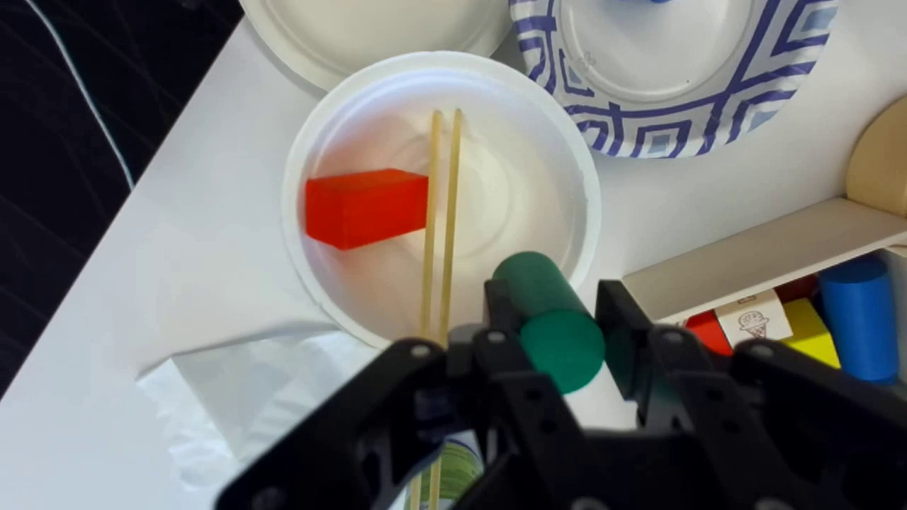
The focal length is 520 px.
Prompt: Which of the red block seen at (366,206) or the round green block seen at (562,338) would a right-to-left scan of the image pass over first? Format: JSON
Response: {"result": "the round green block"}

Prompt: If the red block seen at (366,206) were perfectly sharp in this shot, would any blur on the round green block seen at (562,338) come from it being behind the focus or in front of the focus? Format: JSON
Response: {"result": "in front of the focus"}

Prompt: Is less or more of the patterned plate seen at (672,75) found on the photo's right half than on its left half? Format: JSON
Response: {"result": "more"}

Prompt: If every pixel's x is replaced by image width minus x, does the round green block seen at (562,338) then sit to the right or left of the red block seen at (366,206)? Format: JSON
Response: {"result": "left"}

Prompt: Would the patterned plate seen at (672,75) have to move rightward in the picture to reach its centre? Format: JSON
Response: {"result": "no"}

